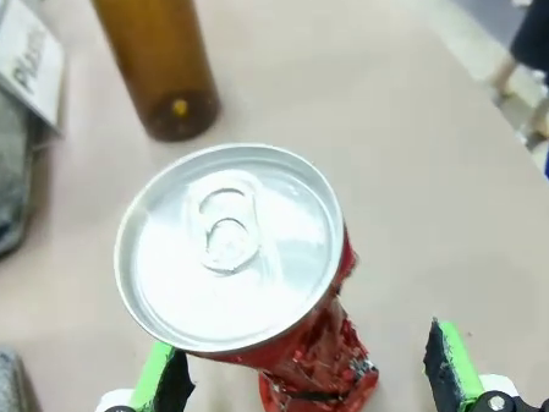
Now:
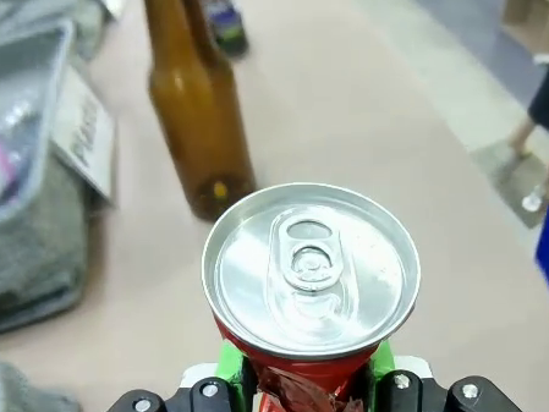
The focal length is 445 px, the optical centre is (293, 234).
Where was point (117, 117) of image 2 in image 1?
[69, 47]
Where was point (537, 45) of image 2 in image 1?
out of view
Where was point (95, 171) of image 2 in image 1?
[41, 99]
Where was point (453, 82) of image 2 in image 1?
[429, 24]
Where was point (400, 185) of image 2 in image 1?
[383, 92]
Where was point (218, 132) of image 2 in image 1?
[168, 29]
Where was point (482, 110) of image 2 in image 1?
[461, 51]
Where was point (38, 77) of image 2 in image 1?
out of view
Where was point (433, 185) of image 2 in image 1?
[420, 92]
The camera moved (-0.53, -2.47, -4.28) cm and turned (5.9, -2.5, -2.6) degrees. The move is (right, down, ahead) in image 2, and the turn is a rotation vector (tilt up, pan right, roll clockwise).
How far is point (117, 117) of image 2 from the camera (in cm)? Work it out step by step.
In image 1: (69, 47)
Lens distortion: too large to triangulate
Depth ~ 41.0 cm
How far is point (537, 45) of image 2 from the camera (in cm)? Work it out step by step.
In image 1: out of view, so can't triangulate
Depth ~ 194.1 cm
